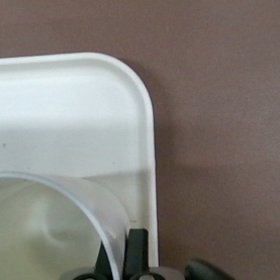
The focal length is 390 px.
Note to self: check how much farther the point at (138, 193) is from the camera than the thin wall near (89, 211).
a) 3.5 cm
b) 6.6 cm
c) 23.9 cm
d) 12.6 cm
b

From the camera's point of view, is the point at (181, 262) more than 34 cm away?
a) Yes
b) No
b

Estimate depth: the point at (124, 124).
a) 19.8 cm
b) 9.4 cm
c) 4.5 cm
a

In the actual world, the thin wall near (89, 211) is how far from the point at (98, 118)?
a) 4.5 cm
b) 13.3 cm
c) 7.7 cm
c

